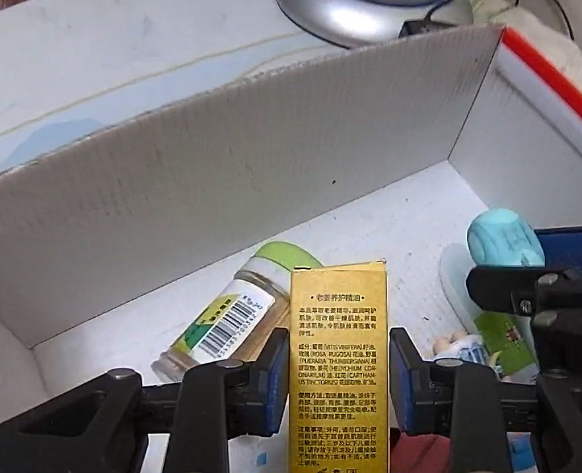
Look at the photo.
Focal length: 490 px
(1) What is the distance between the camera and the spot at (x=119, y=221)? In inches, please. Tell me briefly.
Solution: In this image, the depth of the spot at (x=119, y=221) is roughly 7.6 inches.
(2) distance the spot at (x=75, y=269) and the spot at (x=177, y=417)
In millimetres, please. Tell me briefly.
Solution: Taking depth into account, the spot at (x=75, y=269) and the spot at (x=177, y=417) are 139 millimetres apart.
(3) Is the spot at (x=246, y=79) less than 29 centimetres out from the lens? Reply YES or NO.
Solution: YES.
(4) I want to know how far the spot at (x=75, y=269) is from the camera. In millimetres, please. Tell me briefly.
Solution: Looking through the camera, the spot at (x=75, y=269) is about 198 millimetres away.
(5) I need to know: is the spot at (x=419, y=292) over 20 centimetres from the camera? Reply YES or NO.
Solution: YES.
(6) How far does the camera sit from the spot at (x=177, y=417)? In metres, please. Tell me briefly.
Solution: The distance from the camera to the spot at (x=177, y=417) is 0.081 metres.
